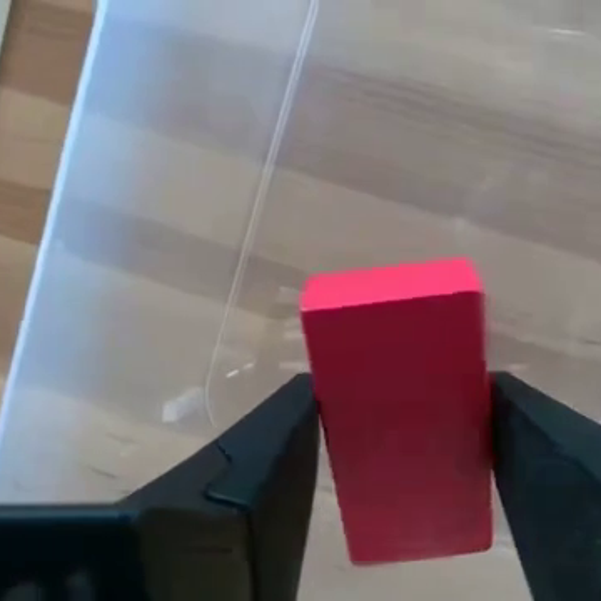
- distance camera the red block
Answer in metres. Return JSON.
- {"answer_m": 0.091}
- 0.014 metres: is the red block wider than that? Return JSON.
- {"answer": true}
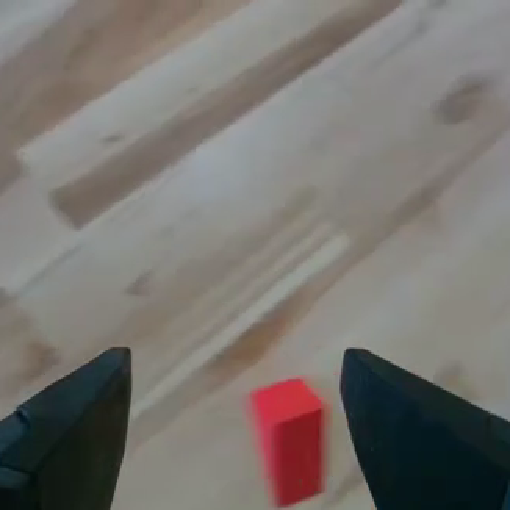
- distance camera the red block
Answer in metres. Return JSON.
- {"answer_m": 0.256}
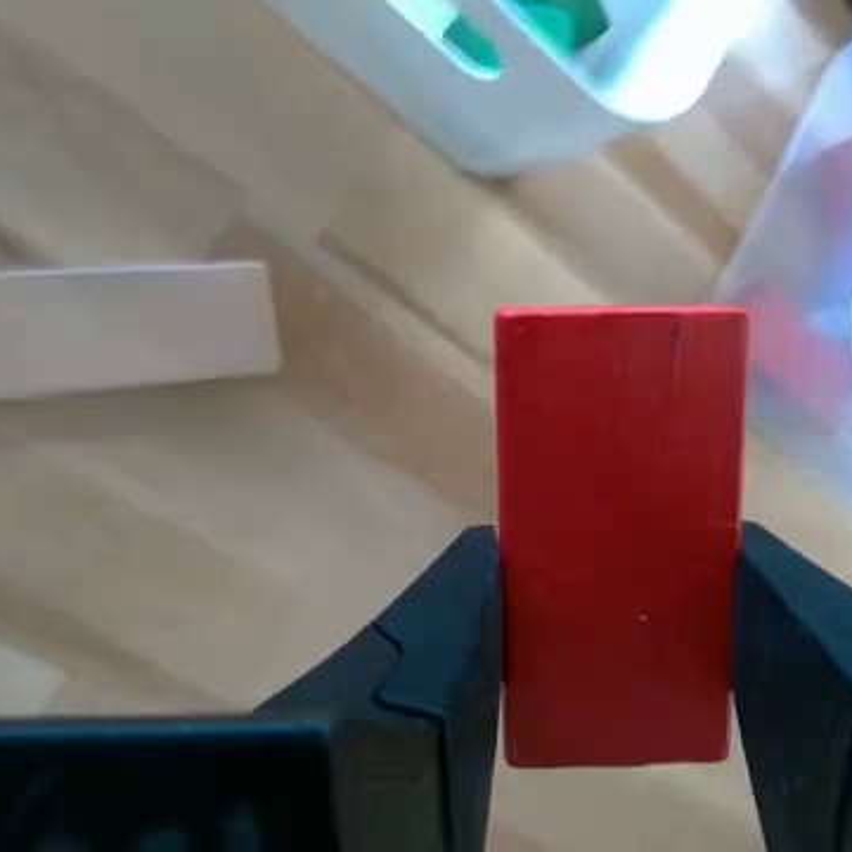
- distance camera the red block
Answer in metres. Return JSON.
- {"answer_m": 0.093}
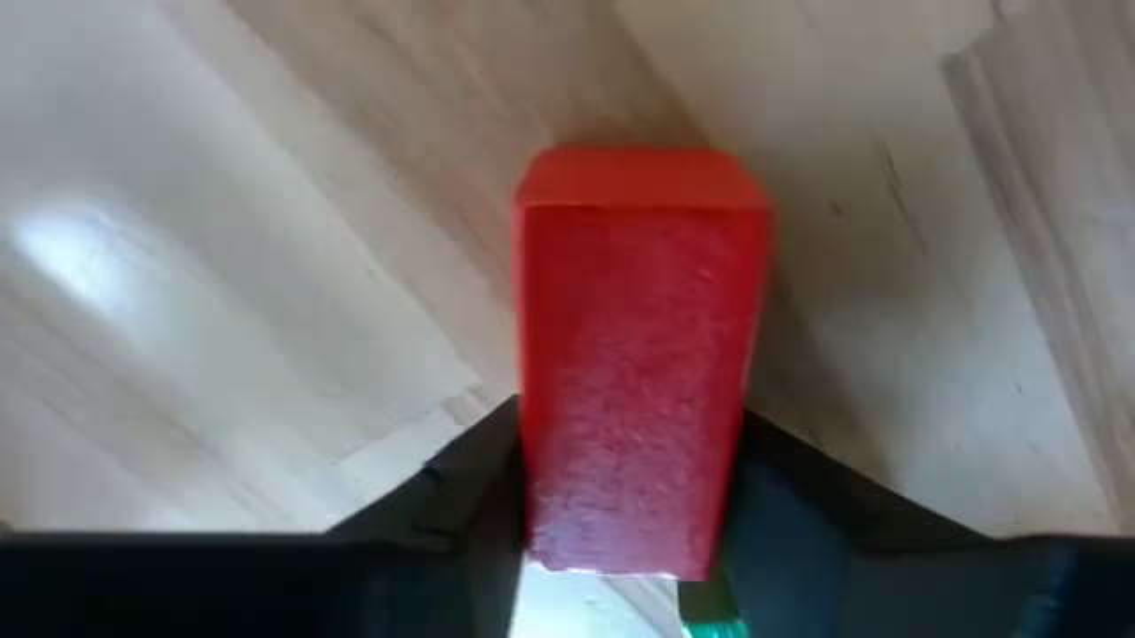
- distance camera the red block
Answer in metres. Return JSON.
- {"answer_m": 0.075}
